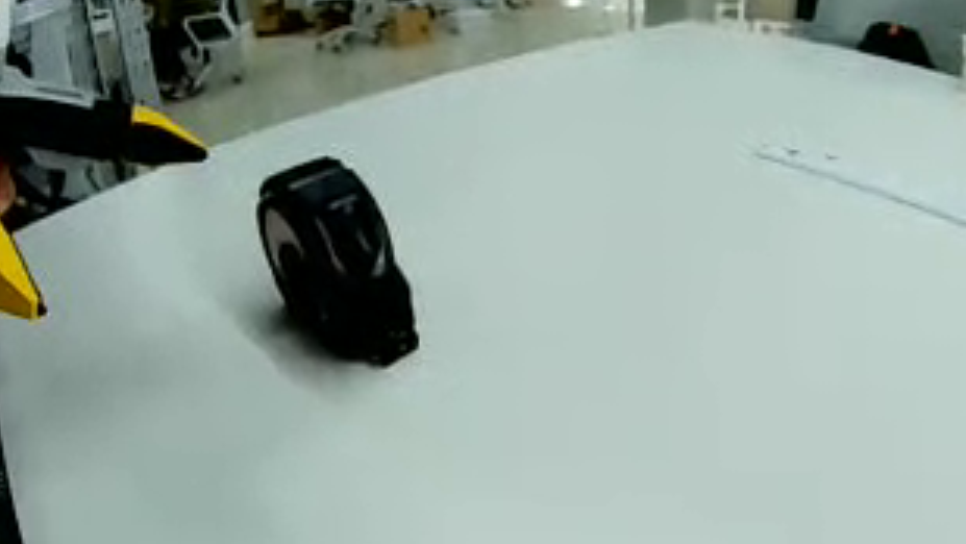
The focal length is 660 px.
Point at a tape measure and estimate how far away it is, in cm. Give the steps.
Location: (329, 261)
Opposite edges: (299, 167), (370, 361)
Size in the image = √((370 - 299)² + (361 - 167)²) = 207 px
Physical size ≈ 10.1 cm
Distance = focal length × physical size / size in the image = 660 × 10.1 / 207 = 32.2 cm
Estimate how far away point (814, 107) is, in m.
0.64
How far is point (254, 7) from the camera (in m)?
4.63
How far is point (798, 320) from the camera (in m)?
0.32
